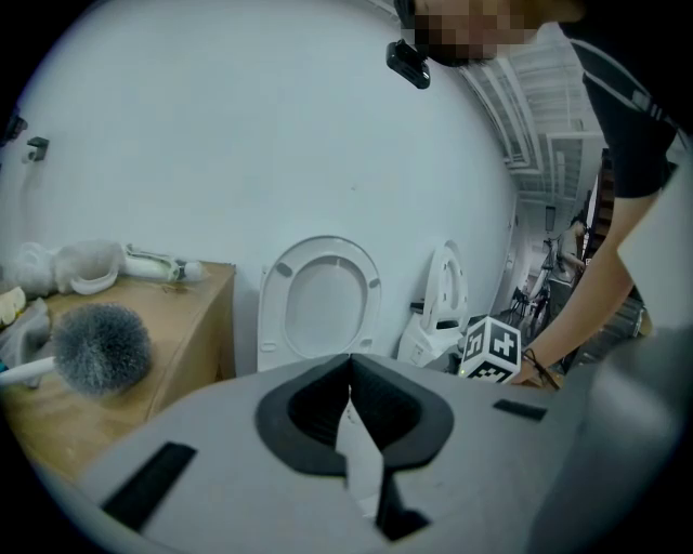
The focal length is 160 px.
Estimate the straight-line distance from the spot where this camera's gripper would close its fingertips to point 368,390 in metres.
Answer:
0.04

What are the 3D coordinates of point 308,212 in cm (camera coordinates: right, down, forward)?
(-13.9, -22.5, 56.3)

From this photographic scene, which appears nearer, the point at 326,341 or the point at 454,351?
the point at 454,351

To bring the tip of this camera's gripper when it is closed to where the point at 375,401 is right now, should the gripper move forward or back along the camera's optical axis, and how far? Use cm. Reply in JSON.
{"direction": "back", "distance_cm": 4.0}

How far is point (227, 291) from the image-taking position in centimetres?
40.1

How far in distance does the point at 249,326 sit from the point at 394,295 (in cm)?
71.0

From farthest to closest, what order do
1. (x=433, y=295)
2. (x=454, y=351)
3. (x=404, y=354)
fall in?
(x=404, y=354), (x=433, y=295), (x=454, y=351)

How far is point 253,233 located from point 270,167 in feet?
0.77

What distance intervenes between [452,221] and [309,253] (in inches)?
39.23

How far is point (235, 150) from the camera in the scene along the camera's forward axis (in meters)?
0.40

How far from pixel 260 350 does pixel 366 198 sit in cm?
65.3

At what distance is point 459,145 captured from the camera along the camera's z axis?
828mm

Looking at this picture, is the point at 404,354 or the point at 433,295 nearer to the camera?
the point at 433,295

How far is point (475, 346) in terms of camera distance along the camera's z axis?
0.18 meters

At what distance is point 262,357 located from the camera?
0.35 m

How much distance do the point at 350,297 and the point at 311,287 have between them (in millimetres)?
119

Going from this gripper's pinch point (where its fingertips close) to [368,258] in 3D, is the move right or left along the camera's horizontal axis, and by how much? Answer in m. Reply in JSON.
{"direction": "right", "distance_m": 0.057}

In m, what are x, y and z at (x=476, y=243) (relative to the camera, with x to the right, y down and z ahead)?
(1.115, -0.262, 1.168)

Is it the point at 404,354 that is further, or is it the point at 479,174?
the point at 479,174

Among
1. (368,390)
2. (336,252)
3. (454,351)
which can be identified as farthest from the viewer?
(336,252)

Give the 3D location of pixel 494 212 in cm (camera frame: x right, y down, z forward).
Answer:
(148.6, -62.5, 125.3)

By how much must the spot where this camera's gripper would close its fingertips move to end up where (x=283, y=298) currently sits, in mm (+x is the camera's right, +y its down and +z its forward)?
(-155, 1, 254)

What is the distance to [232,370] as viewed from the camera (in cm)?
48.8

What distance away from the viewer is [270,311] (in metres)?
0.35

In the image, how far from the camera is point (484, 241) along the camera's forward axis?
1.24 meters

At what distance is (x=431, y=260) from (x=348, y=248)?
71.0 cm

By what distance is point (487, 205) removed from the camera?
1.15 metres
